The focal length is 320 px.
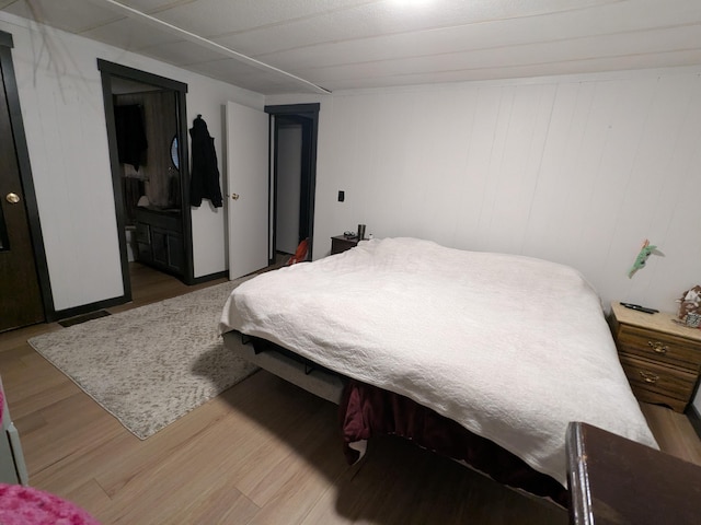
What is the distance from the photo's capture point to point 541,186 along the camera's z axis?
2553 millimetres

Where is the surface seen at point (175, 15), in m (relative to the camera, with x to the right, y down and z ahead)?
(-1.07, -1.51, 1.93)

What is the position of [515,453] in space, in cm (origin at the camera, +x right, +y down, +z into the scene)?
(55, 64, 106)

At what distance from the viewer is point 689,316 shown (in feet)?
6.78

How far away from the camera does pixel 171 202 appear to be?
3959 millimetres

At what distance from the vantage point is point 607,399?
105 centimetres

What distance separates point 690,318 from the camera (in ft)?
6.75

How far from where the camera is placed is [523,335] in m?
1.47

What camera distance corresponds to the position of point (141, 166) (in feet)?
13.6

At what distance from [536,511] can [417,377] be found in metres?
0.85

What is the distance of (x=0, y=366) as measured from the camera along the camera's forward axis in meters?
2.04

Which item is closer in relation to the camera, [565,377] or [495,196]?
[565,377]

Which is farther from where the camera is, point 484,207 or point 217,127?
point 217,127

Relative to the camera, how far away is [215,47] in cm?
233

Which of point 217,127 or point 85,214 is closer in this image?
point 85,214

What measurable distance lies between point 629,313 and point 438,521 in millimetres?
1956

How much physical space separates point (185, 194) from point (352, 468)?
3117mm

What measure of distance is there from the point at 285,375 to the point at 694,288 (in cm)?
274

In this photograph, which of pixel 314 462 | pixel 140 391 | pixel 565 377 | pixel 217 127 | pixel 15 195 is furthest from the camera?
pixel 217 127

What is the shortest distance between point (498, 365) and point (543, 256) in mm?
1802

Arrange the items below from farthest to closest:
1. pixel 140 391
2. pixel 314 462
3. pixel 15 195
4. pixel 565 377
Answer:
pixel 15 195
pixel 140 391
pixel 314 462
pixel 565 377

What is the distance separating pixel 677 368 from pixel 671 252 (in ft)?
2.60

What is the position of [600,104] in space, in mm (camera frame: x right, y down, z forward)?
(1813, -1147, 2285)
